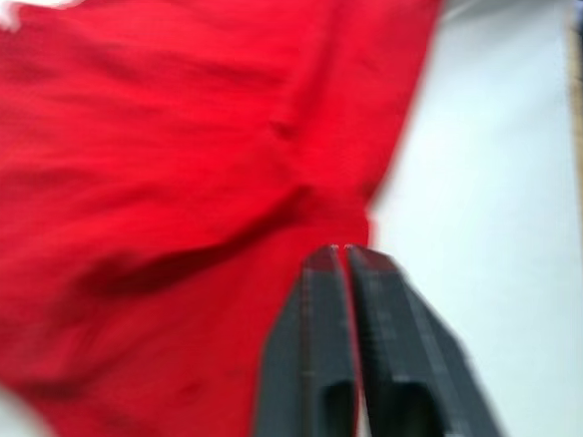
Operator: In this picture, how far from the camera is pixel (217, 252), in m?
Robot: about 0.144 m
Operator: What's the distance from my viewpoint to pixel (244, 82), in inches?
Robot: about 8.7 in
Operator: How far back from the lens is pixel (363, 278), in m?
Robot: about 0.074 m
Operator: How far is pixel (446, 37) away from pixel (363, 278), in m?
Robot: about 0.205 m
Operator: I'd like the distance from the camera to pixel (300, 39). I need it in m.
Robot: about 0.235 m
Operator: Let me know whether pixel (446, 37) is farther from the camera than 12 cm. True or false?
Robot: true
